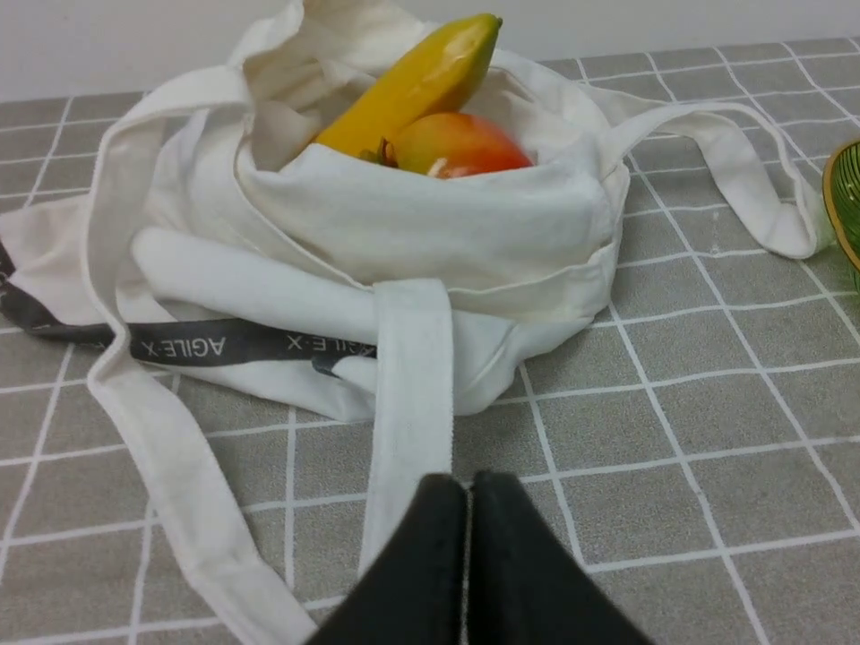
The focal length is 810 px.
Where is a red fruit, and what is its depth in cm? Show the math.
Position in the image: (453, 144)
Opposite edges: (382, 151), (510, 139)
Apparent size = √((510 - 382)² + (151 - 139)²) = 129 px
Actual size ≈ 5.5 cm
Depth = focal length · actual size / apparent size = 810 · 5.5 / 129 = 34.5 cm
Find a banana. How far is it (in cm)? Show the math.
Position in the image: (430, 83)
Opposite edges: (394, 65), (436, 112)
Apparent size = √((436 - 394)² + (112 - 65)²) = 63 px
Actual size ≈ 2.9 cm
Depth = focal length · actual size / apparent size = 810 · 2.9 / 63 = 37.3 cm
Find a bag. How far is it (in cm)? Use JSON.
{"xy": [334, 283], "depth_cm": 28.7}
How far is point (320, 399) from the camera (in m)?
0.31
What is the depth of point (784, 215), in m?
0.40
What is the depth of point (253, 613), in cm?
25.5
